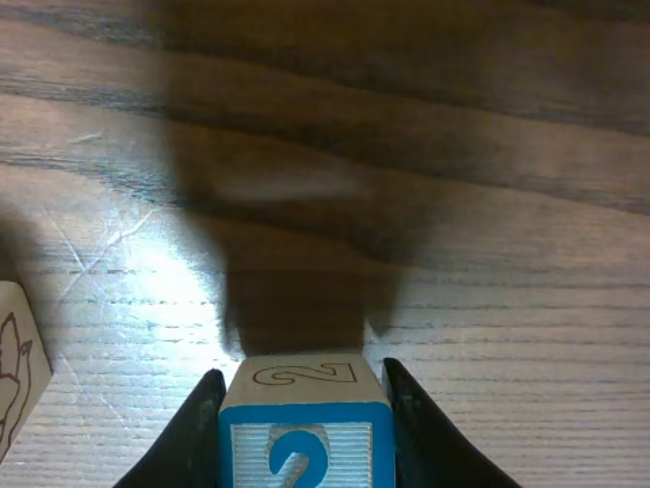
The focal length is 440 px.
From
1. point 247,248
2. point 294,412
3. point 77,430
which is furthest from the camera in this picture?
point 77,430

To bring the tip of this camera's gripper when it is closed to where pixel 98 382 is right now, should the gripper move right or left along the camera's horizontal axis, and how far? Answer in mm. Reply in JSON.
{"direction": "left", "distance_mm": 49}

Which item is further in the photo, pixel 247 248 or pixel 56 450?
pixel 56 450

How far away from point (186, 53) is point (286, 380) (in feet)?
0.201

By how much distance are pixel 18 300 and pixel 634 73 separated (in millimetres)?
128

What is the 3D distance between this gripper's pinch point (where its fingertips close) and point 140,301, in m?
0.040

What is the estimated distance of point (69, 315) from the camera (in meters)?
0.095

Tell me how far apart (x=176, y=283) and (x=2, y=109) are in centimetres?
4.6

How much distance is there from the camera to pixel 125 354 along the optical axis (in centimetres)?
10.1

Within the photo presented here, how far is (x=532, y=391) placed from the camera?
0.119 m

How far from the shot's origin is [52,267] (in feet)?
0.291

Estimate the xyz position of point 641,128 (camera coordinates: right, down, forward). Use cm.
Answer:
(6.0, -2.2, 8.7)

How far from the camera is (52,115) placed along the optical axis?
75 mm

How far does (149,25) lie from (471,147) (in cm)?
6.1

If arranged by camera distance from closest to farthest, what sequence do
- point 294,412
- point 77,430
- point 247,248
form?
1. point 294,412
2. point 247,248
3. point 77,430

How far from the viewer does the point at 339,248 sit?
9.3cm

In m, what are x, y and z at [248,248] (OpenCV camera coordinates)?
(-0.016, 0.001, 0.091)

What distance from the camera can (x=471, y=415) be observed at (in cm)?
12.2

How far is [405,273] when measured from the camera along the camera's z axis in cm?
9.8

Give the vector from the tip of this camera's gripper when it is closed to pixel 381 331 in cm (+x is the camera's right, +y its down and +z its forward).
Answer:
(2.1, -1.4, 1.0)

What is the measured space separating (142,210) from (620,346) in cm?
11.8

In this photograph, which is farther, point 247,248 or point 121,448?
point 121,448

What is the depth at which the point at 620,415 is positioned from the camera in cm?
12.6

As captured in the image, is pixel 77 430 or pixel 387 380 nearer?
pixel 387 380

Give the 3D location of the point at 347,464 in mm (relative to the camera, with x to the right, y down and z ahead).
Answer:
(4, 36, 72)

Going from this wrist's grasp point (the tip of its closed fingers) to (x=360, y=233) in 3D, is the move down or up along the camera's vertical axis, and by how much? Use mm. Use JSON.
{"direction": "up", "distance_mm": 36}
